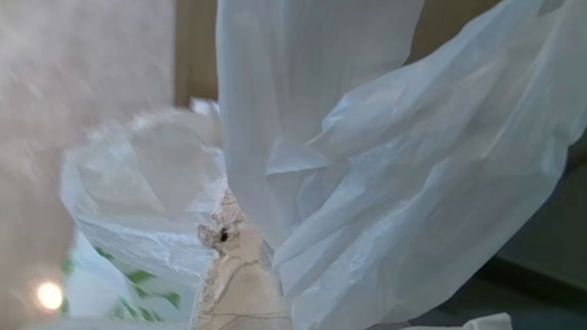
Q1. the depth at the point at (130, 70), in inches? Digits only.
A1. 36

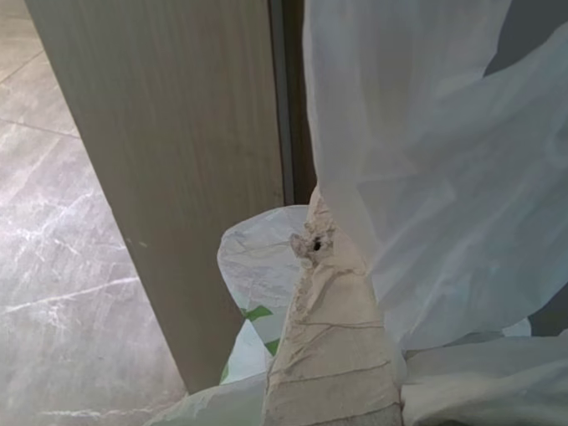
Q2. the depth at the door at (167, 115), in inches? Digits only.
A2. 16

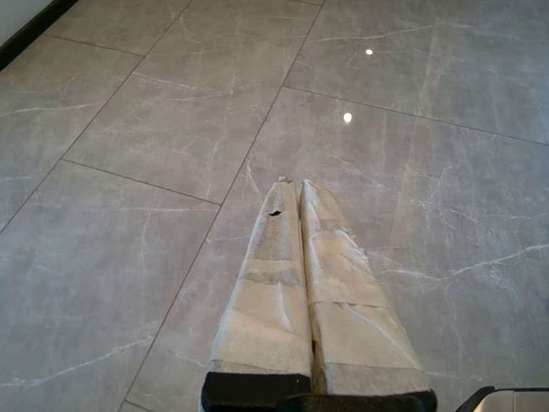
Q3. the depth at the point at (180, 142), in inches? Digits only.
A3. 41

